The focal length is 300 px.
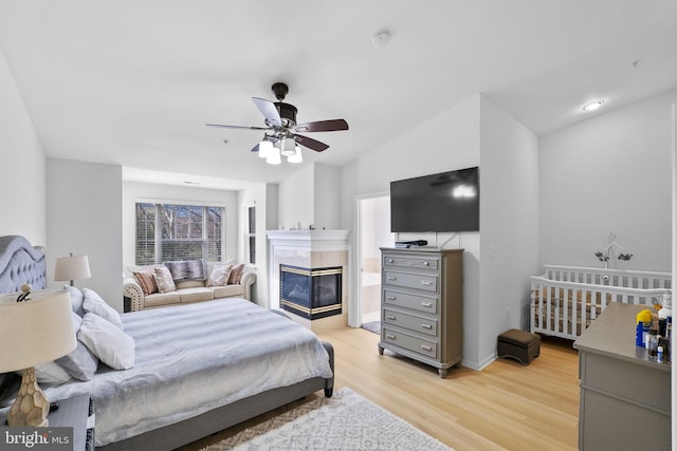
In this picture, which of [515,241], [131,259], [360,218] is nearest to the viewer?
[515,241]

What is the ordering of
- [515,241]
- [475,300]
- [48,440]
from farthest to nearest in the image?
[515,241] > [475,300] > [48,440]

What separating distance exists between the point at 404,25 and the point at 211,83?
1.64m

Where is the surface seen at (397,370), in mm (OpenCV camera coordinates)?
(621, 1533, 3201)

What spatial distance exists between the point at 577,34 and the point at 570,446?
119 inches

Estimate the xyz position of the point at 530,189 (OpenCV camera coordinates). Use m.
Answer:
(2.73, -0.51, 4.30)

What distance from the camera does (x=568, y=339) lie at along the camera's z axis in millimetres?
3822

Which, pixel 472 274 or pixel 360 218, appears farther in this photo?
pixel 360 218

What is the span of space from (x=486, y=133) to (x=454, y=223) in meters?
1.01

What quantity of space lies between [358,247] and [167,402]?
3.17m

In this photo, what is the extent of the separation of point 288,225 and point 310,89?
2.90 meters

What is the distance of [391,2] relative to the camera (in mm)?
1943

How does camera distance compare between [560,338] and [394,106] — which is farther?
[560,338]

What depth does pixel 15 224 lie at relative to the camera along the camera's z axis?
2.33 metres

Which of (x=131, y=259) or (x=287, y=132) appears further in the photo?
(x=131, y=259)

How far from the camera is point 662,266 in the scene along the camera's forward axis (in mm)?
3695

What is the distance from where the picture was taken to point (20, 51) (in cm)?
205

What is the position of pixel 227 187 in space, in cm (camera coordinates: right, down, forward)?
(-237, -82, 650)

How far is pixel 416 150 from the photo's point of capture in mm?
3768

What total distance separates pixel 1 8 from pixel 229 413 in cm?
281

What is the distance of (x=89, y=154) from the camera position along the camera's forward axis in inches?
152

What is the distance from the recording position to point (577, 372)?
10.2 feet

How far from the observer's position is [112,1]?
1.73 meters
